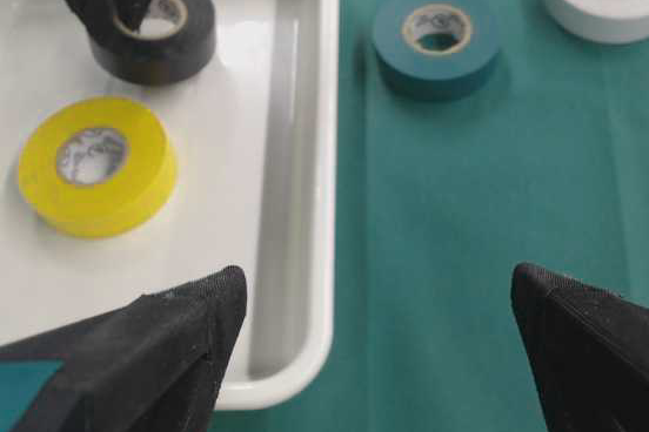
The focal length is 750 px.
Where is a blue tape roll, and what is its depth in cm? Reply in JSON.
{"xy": [437, 45], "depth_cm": 41.8}
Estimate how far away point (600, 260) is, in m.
0.357
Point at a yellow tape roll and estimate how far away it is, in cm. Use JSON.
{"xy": [98, 168], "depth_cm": 37.8}
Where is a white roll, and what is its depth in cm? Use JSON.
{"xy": [600, 12], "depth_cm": 40.7}
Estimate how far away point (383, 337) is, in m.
0.343
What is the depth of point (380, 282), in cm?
35.7
